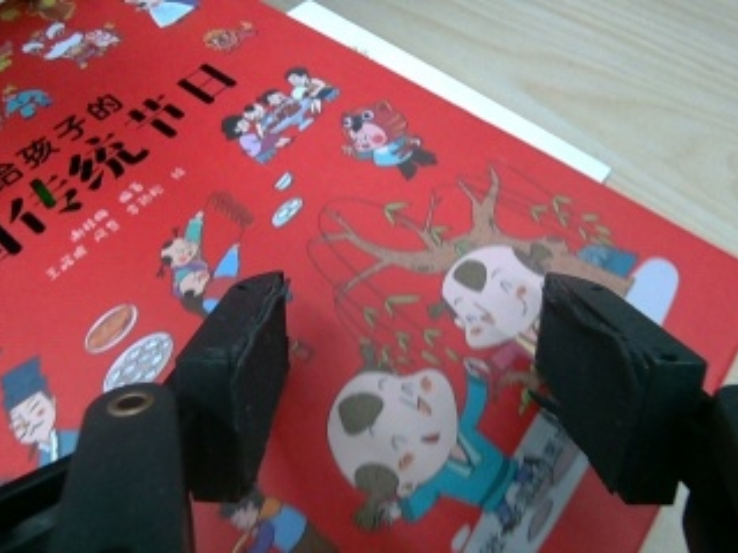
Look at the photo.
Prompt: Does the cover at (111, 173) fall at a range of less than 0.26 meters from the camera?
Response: yes

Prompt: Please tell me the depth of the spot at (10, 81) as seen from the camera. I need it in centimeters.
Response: Close to 15.2 centimeters.

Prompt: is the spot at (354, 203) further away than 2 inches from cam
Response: yes

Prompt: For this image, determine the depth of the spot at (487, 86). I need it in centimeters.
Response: Roughly 19.0 centimeters from the viewpoint.

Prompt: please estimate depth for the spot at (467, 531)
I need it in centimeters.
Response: Looks like 9.3 centimeters.

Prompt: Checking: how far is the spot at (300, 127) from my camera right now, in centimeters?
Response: Its depth is about 14.2 centimeters.

